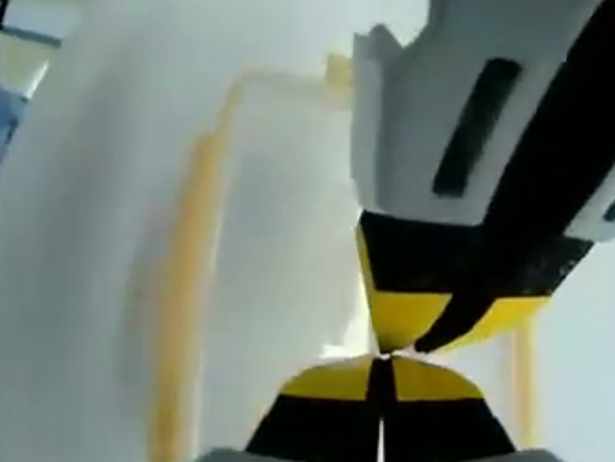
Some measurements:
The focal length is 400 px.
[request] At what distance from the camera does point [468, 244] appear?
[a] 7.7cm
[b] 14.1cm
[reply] a
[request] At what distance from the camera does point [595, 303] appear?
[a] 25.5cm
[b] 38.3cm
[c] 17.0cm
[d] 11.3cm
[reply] a
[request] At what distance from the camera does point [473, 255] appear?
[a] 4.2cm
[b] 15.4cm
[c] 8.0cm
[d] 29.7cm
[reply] c
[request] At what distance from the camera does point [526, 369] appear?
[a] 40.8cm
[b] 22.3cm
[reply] b
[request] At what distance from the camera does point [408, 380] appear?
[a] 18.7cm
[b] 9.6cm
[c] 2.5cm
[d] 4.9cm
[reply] b
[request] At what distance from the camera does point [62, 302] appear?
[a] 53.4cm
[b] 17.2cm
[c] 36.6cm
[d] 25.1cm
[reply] b
